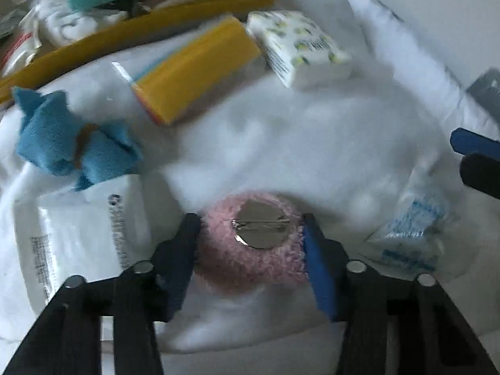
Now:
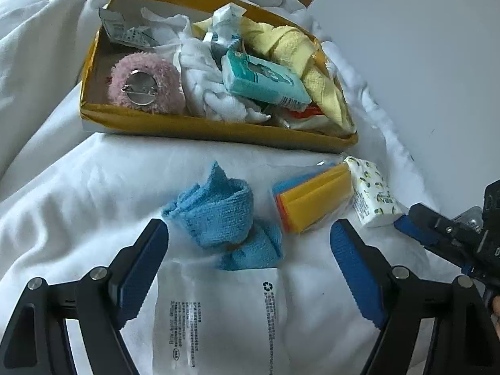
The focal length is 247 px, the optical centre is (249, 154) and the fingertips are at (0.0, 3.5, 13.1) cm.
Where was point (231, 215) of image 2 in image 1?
[42, 131]
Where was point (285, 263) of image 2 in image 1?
[156, 167]
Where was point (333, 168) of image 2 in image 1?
[212, 30]
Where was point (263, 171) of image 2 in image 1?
[124, 69]
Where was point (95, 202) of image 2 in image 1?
out of view
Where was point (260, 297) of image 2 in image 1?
[105, 215]
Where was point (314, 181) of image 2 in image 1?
[179, 54]
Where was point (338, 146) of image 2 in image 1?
[246, 10]
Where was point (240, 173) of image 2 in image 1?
[95, 83]
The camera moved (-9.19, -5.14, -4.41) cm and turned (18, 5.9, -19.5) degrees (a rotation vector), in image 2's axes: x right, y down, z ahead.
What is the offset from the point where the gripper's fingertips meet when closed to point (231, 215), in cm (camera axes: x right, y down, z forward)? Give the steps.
Same point in image 1: (42, 131)
Lens distortion: too large to triangulate
Depth by eye ~ 12.5 cm
Right of the camera = (x - centre x) * depth / focal length = (231 - 249) * 12.5 / 247 = -0.9 cm
Down from the camera = (y - centre y) * depth / focal length = (215 - 154) * 12.5 / 247 = 3.1 cm
Offset = (right, down, depth) - fingertips = (-0.9, 3.1, 12.5) - (0.0, 3.5, 13.1) = (-0.9, -0.4, -0.6) cm
Between the fingers? yes
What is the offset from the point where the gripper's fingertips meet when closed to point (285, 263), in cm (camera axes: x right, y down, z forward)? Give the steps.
Same point in image 1: (156, 167)
Lens distortion: small
With the camera's turn undone = (156, 167) rotated by (-18, -5.9, 19.5) degrees = (108, 209)
Shift in x = 108 - 285 = -177 px
Pixels from centre = 108 - 249 = -141 px
Depth = (focal length * move right - pixels from centre * move ahead) / shift = (247 * (-9.19) - (-141) * (-4.41)) / (-177) = (-2269.93 - 621.81) / (-177) = -2891.74 / (-177) = 16.3 cm
Right of the camera ~ 2.6 cm
Down from the camera ~ 7.8 cm
Offset = (right, down, depth) - fingertips = (2.6, 7.8, 16.3) - (0.0, 3.5, 13.1) = (2.6, 4.3, 3.2) cm
Between the fingers? no
